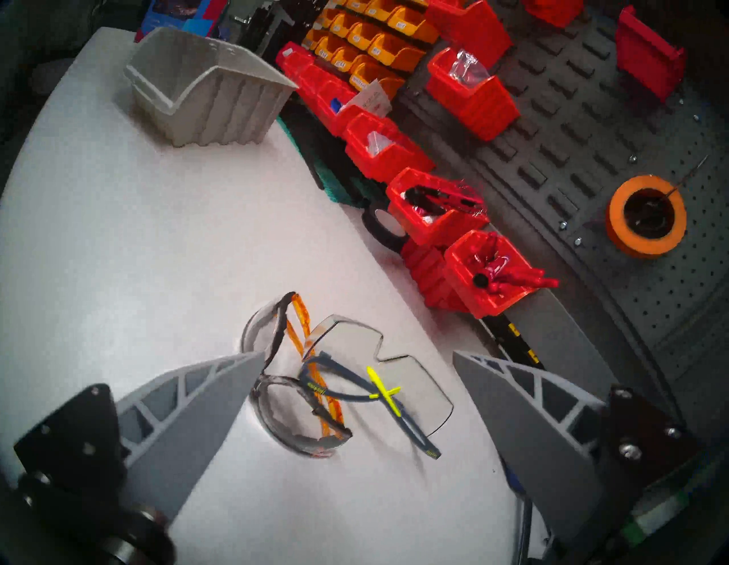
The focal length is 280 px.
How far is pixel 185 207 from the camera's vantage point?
11.48 inches

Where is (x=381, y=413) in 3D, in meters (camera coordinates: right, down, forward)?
(0.022, 0.134, 0.272)

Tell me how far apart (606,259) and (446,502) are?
0.41m

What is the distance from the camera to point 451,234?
1.428ft

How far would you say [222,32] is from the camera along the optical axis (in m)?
0.66

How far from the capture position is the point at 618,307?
36.3 cm

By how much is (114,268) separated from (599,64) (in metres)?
0.71

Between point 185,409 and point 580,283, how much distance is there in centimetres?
52.3

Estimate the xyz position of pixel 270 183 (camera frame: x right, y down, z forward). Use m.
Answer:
(-0.142, -0.154, 0.431)

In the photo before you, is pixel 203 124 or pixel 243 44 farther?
pixel 243 44

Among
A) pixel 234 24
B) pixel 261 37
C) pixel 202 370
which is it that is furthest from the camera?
pixel 234 24

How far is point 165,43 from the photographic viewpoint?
34.0 cm

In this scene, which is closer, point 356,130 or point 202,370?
point 202,370

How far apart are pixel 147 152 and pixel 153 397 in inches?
14.77

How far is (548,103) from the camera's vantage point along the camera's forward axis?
407mm

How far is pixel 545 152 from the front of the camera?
422mm

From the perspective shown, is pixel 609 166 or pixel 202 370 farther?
pixel 609 166

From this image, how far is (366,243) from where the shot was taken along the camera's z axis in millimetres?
495

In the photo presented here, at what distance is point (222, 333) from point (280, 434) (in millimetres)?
95

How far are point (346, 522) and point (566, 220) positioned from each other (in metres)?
0.50

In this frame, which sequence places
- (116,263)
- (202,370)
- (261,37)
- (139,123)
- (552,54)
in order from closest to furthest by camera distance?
1. (202,370)
2. (116,263)
3. (139,123)
4. (552,54)
5. (261,37)

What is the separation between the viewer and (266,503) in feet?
0.54

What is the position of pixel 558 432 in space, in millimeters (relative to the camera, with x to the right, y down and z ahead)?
(46, 35, 55)
